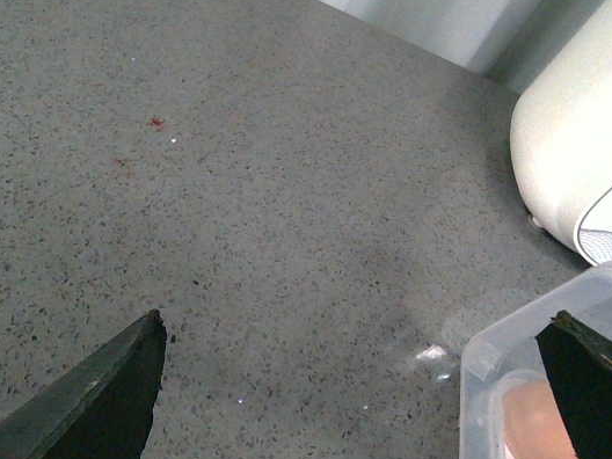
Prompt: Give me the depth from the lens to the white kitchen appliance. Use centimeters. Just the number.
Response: 30.5

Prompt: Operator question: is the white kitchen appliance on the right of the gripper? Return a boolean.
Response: true

